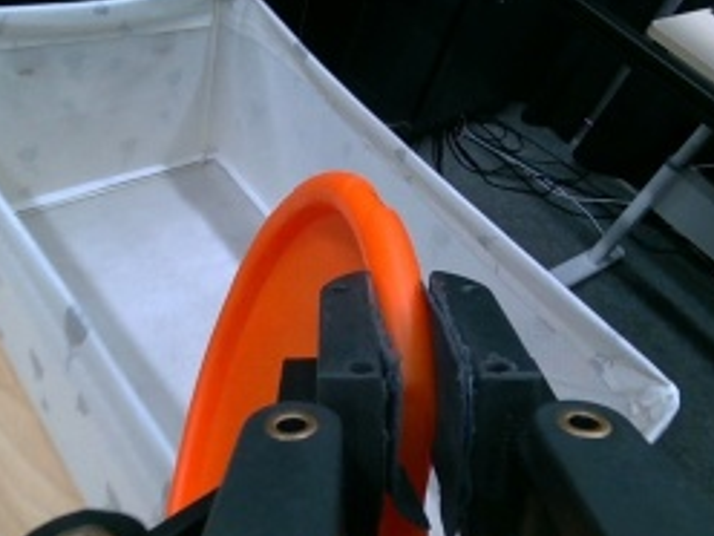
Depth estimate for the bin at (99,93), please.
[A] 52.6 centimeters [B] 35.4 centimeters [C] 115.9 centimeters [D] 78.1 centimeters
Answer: A
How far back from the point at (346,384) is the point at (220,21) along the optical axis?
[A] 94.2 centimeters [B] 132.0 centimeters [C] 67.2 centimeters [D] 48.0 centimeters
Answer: D
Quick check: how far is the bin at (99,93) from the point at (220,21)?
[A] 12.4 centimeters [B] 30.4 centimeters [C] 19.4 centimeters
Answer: A
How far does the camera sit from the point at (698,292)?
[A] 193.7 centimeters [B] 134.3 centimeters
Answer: A
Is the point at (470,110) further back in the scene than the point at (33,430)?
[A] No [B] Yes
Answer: B
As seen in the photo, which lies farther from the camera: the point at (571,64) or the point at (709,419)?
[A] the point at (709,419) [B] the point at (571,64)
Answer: B
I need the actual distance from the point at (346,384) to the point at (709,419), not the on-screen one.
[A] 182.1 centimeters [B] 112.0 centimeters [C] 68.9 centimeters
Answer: A
